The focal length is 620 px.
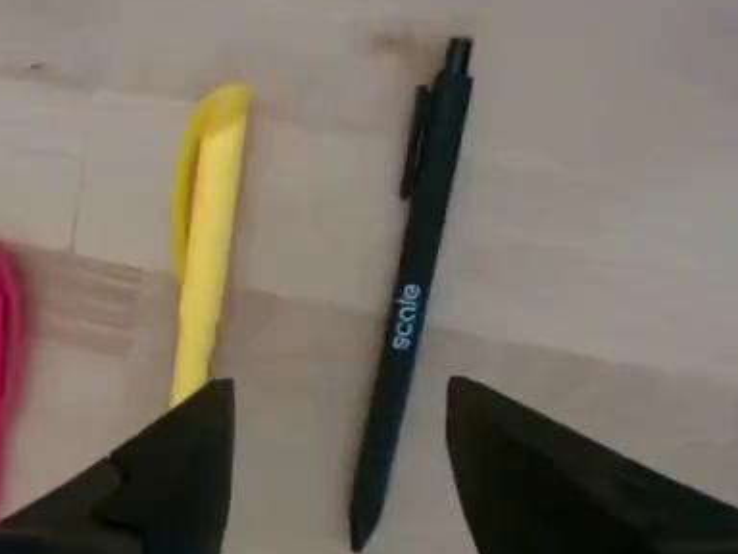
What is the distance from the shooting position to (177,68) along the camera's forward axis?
0.518 ft

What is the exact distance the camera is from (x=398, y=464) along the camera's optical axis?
0.18 metres

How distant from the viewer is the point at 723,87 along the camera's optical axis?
0.586 feet

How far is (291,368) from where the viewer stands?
0.17 metres

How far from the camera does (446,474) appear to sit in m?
0.18

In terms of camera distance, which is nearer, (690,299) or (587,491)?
(587,491)

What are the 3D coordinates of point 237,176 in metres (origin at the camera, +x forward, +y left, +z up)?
(0.159, 0.034, 0.026)

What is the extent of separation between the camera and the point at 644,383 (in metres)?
0.19

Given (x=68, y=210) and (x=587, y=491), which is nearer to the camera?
(x=587, y=491)

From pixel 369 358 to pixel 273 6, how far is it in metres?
0.10

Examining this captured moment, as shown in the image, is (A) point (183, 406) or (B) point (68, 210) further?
(B) point (68, 210)

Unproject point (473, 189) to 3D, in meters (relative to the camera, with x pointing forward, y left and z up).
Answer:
(0.173, -0.027, 0.023)

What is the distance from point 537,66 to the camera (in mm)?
171

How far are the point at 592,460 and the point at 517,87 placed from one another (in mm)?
118

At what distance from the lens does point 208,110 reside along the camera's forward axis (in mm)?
158

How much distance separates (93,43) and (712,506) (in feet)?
0.53

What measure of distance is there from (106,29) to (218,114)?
37mm

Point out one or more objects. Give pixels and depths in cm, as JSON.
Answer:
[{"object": "yellow pen", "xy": [204, 235], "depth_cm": 15.6}, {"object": "black pen", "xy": [402, 312], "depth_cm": 16.8}]
